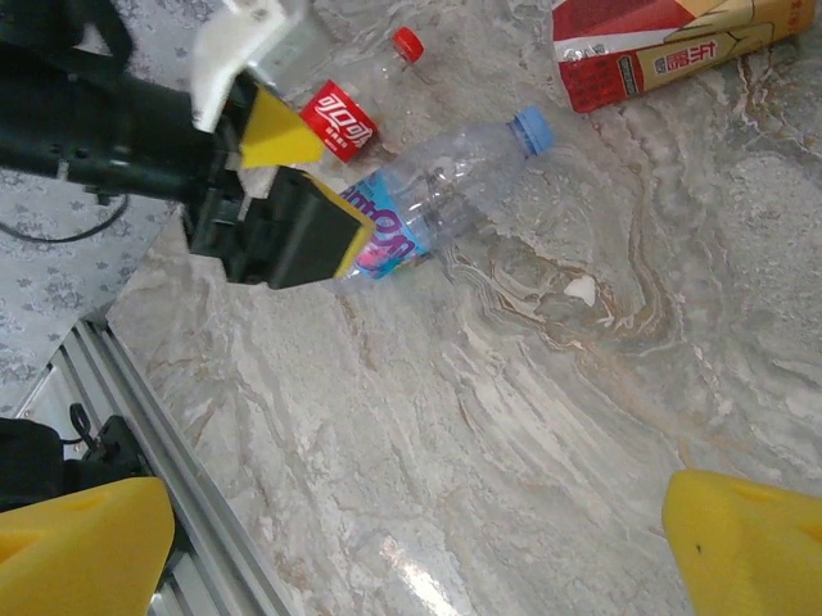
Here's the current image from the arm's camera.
Cropping away the half of the image without the part of the snack box at x=642, y=53, which half would be kept, right or left?
=> right
Where would the snack box at x=642, y=53 land, top or bottom, once the image is given a quarter-turn counterclockwise?
=> top
